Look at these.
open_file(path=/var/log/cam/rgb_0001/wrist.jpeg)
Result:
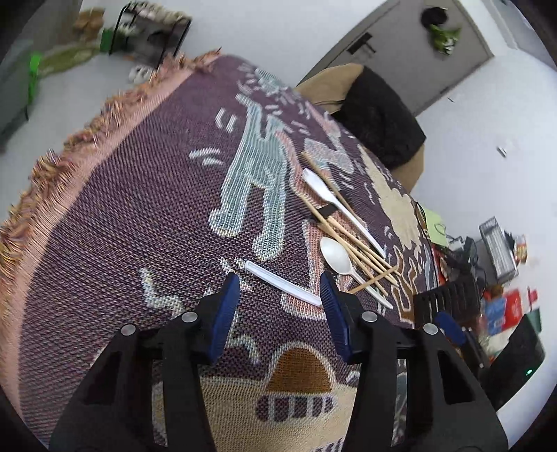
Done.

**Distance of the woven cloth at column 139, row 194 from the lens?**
13.2 cm

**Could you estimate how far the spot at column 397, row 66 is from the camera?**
108.5 cm

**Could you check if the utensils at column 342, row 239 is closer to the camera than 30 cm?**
Yep

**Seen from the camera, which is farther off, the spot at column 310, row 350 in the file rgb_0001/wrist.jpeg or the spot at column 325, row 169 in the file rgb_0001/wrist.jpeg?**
The spot at column 325, row 169 in the file rgb_0001/wrist.jpeg

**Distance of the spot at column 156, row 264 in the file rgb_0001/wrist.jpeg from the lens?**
12.2 cm

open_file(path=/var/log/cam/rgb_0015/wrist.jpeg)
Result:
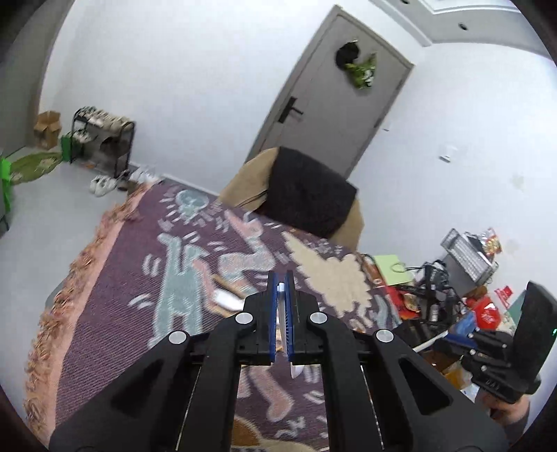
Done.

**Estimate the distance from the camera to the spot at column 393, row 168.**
133.7 cm

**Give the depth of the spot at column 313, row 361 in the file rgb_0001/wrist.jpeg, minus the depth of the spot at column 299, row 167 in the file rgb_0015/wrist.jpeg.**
-51.4 cm

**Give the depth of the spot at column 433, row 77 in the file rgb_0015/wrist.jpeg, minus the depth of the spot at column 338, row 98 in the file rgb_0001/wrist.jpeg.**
53.1 cm

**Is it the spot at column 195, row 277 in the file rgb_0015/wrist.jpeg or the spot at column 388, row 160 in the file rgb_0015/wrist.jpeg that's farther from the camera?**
The spot at column 388, row 160 in the file rgb_0015/wrist.jpeg

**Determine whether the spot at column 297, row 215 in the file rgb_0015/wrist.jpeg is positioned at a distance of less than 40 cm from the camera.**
Nope

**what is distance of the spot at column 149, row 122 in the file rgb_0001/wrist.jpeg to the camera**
16.0 cm

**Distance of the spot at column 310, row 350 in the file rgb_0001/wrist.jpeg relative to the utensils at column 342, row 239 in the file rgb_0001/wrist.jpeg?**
12.8 cm

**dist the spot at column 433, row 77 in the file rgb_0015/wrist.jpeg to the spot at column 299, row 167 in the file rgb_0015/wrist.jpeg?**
151.4 cm

